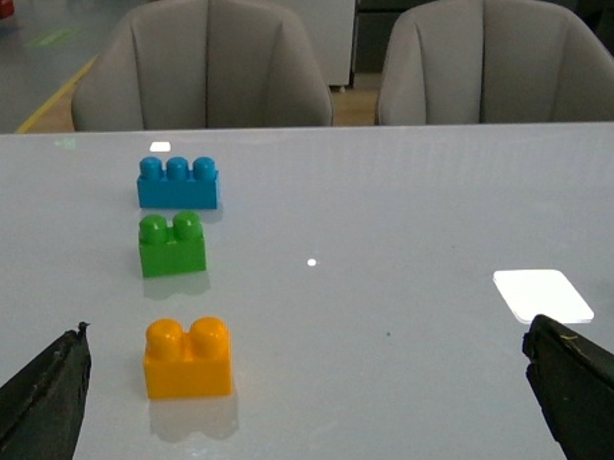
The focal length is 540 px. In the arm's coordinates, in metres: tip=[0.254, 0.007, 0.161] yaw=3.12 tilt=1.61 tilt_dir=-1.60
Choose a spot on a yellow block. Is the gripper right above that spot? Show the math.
Yellow block: pixel (188, 360)
Spot straight below the gripper: below the picture
Offset right in the picture: about -0.039 m
Offset up in the picture: about 0.207 m
Picture right, in the arm's axes = (cos(yaw), sin(yaw)) = (cos(3.12), sin(3.12)) = (-1.000, 0.022)
Picture up, in the arm's axes = (-sin(yaw), cos(yaw)) = (-0.022, -1.000)
Move = offset right * picture right + offset up * picture up = -0.039 * (-1.000, 0.022) + 0.207 * (-0.022, -1.000) = (0.034, -0.208) m
Target = tip + move = (0.254, 0.007) + (0.034, -0.208) = (0.288, -0.201) m
Length of the move = sqrt(0.034^2 + (-0.208)^2) = 0.211 m
Lined up (within 0.02 m)? 0.211 >= 0.02, so no
